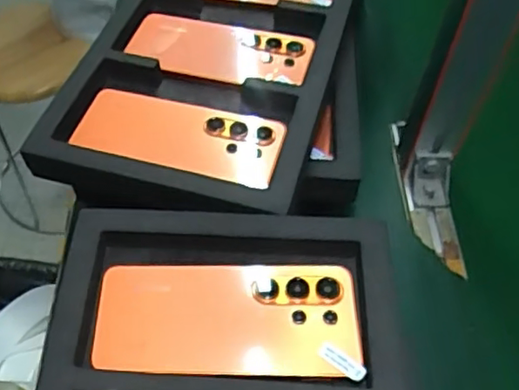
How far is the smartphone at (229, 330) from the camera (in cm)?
39.6
